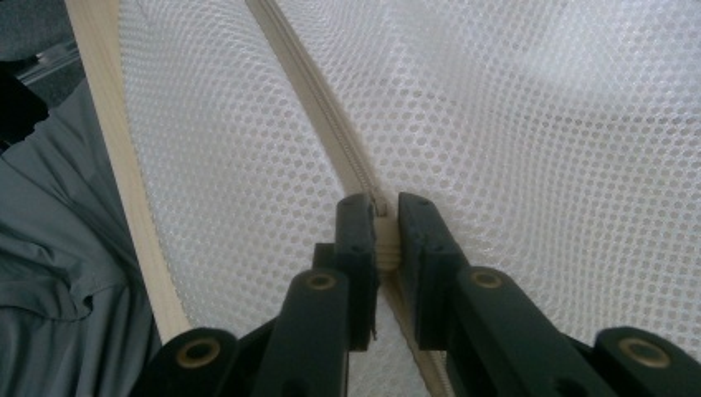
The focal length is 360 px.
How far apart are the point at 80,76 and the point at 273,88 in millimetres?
1338

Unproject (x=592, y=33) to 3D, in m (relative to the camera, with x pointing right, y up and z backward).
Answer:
(0.105, 0.071, -0.155)

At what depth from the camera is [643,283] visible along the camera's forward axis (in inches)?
4.69

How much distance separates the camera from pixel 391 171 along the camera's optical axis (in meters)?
0.122

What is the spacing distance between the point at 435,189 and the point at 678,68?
4.69 inches

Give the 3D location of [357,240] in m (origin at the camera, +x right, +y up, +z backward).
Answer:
(0.002, -0.010, -0.080)

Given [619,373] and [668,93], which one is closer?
[619,373]

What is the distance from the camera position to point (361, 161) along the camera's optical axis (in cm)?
12.3

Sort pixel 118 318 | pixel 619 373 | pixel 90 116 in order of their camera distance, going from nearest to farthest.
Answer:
pixel 619 373 → pixel 118 318 → pixel 90 116

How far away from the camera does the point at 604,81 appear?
153 millimetres

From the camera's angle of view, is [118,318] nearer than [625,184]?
No

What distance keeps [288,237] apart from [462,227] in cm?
5.4

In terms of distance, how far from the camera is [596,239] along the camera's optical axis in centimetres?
13.3

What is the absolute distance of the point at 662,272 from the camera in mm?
132

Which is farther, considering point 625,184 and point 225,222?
point 625,184

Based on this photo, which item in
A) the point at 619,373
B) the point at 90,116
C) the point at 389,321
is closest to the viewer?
the point at 619,373

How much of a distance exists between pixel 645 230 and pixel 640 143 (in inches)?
1.46

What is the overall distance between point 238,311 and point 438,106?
0.335ft

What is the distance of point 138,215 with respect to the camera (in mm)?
182

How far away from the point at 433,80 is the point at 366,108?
0.107 feet

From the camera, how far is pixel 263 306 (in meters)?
0.105

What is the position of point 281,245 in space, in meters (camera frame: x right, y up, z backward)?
(-0.021, -0.015, -0.111)

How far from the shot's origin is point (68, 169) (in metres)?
0.262
